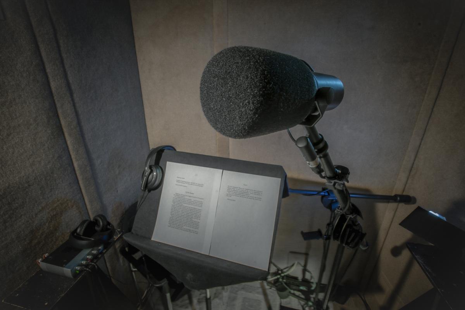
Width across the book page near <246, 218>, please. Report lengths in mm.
187 mm
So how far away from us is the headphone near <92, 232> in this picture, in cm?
87.5 cm
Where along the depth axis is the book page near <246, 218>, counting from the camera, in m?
0.781 m
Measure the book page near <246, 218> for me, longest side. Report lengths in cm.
28.7 cm
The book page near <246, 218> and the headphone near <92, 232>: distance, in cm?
56.5 cm
